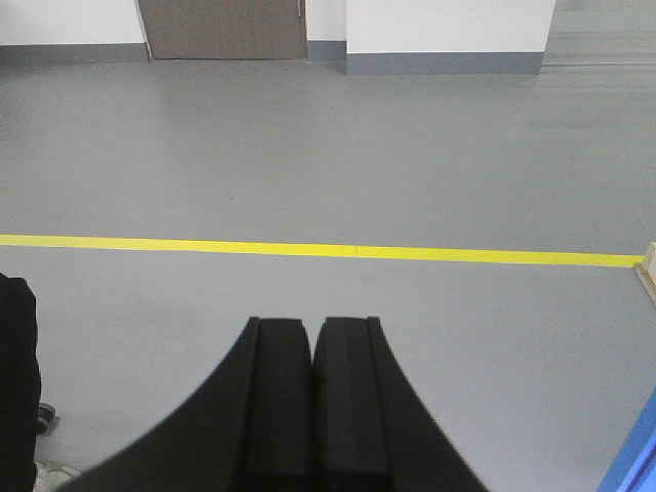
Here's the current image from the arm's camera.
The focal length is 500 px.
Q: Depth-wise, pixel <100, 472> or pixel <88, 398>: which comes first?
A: pixel <100, 472>
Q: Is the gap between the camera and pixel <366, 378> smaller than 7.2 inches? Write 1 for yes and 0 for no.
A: 1
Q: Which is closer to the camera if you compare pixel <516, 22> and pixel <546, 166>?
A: pixel <546, 166>
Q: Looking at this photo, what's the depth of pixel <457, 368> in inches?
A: around 45.3 inches
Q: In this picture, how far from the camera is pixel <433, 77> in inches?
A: around 101.9 inches
